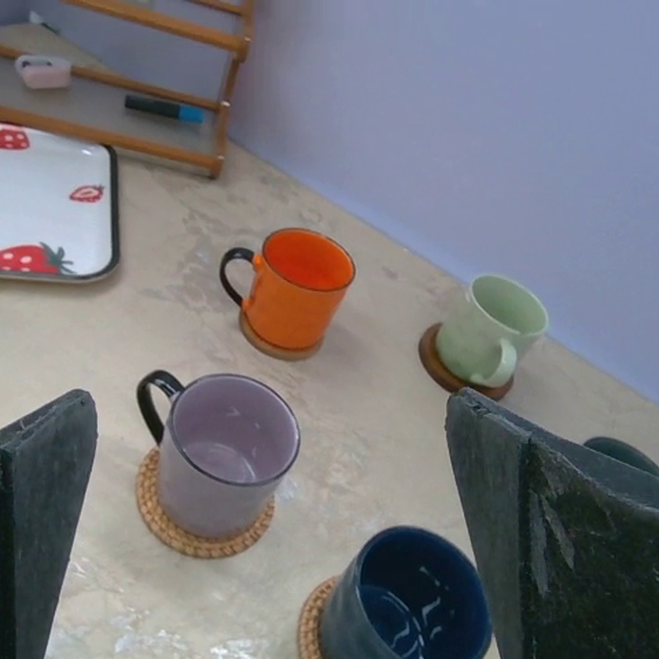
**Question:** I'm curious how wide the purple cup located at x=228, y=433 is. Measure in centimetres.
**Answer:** Maybe 9 cm.

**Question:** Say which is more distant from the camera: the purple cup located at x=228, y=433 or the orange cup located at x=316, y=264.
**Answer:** The orange cup, by depth.

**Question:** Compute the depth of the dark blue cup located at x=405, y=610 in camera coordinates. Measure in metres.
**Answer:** Approximately 0.42 m.

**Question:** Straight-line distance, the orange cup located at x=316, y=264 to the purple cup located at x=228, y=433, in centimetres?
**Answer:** Around 21 cm, point to point.

